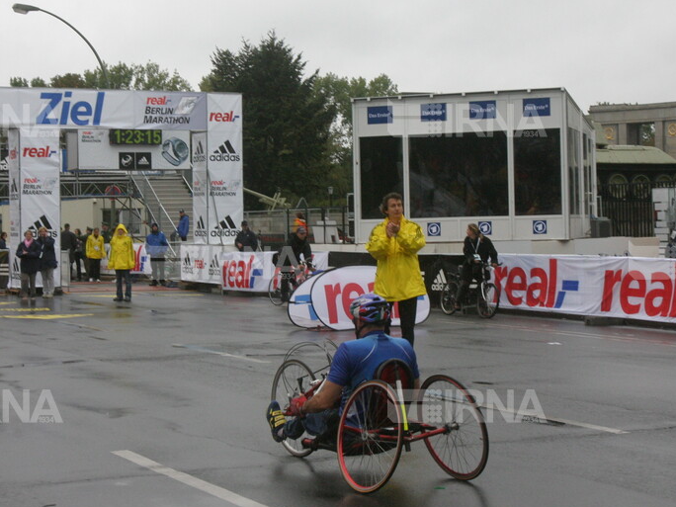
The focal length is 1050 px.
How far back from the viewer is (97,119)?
28910 millimetres

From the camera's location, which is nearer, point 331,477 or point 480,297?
point 331,477

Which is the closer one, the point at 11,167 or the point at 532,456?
the point at 532,456

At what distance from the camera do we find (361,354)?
7221 mm

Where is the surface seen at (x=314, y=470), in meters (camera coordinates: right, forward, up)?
(-0.17, 7.57, -1.57)

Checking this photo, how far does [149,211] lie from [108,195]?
283 centimetres

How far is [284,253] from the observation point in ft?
78.4

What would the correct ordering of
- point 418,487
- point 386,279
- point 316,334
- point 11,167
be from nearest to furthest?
point 418,487 → point 386,279 → point 316,334 → point 11,167

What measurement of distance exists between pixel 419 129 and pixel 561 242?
12.9ft

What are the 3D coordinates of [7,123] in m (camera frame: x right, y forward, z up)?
(-8.73, 27.37, 3.45)

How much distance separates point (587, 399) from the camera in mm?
10685

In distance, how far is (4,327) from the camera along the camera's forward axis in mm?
18093

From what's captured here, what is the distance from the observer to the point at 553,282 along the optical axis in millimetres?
20329

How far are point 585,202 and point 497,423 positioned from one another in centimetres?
1647

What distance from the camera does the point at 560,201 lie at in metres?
22.7

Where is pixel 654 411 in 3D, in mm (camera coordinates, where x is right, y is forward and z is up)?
(2988, 10030, -1492)

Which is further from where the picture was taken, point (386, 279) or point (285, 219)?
point (285, 219)

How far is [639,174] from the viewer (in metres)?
50.2

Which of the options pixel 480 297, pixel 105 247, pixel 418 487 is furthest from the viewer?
pixel 105 247

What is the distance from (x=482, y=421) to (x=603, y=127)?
7554cm

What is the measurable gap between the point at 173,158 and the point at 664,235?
1800 centimetres

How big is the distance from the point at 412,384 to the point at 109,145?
3219 centimetres

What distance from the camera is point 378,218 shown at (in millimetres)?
23276
